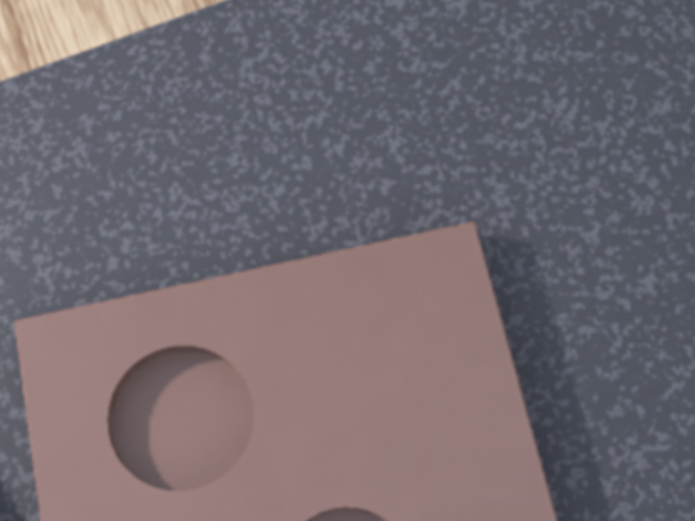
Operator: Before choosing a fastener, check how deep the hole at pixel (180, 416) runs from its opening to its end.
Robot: Roughly 0.006 meters
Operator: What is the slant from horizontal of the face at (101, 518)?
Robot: Roughly 0°
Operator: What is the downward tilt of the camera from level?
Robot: Roughly 70°
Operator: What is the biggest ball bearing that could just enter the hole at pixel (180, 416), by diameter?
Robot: Roughly 0.040 meters
